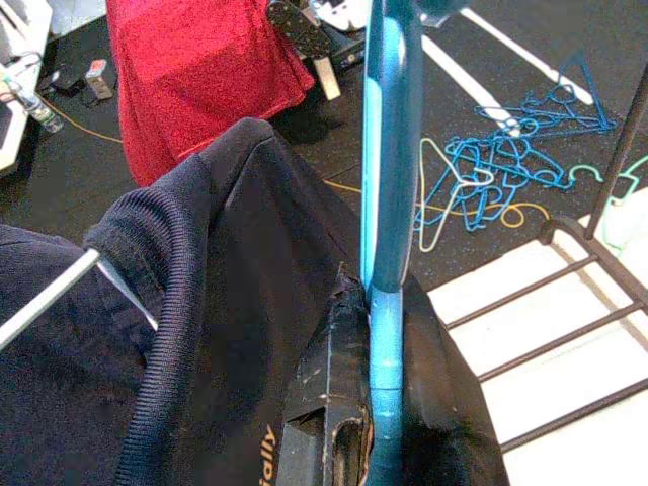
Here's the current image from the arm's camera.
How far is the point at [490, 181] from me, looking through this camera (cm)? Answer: 102.5 cm
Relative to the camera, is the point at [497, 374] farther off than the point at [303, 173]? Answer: yep
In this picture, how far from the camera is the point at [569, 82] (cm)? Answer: 112.7 cm
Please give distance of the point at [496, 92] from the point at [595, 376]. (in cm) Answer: 80.2 cm
